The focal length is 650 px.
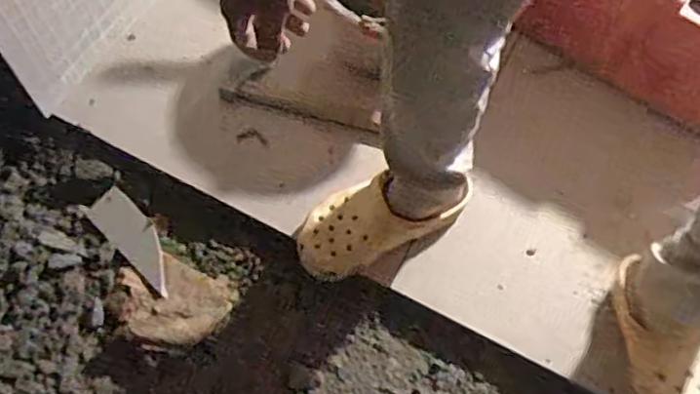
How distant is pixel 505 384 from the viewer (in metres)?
0.858

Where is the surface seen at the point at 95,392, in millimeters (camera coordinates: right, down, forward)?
(-319, 245, 817)

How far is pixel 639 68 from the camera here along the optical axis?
0.934 metres

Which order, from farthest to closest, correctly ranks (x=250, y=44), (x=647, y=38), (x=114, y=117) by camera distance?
1. (x=114, y=117)
2. (x=647, y=38)
3. (x=250, y=44)

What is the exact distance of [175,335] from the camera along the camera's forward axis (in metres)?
0.859

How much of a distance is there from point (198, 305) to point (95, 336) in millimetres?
135

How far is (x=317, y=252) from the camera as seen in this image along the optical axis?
2.815 feet

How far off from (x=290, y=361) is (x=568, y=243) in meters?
0.422

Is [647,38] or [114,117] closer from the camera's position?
[647,38]

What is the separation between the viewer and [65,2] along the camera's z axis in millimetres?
885

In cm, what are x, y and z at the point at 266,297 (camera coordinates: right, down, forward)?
(-11.4, 13.9, 89.6)

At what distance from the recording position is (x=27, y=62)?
854mm

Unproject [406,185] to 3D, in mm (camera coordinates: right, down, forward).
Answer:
(75, -15, 877)

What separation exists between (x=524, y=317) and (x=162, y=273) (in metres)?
0.497

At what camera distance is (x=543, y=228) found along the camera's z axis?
93.1 cm

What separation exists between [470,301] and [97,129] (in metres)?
0.615

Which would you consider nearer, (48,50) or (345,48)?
(48,50)

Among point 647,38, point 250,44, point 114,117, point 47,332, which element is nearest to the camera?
point 250,44

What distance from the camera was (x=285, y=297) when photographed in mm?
897

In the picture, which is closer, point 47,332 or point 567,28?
point 47,332

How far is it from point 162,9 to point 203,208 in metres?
0.346

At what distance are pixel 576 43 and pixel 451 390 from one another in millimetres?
521

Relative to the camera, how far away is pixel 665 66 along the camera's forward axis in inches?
36.37
